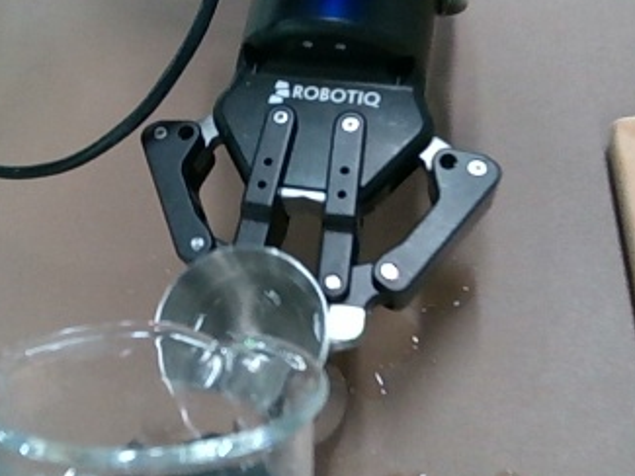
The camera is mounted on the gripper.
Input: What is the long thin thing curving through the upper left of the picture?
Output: A black cable
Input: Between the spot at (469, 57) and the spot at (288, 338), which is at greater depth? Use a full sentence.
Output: Between the spot at (288, 338) and the spot at (469, 57), the one that lies farther from the camera is the spot at (469, 57).
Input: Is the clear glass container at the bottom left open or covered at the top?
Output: It is open at the top.
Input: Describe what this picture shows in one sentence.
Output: A black robotic gripper holds a small shiny cup-like container near the rim of a clear glass container, above a brown surface.
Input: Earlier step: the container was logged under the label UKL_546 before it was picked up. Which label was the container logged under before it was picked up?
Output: It was logged under the label UKL_546.
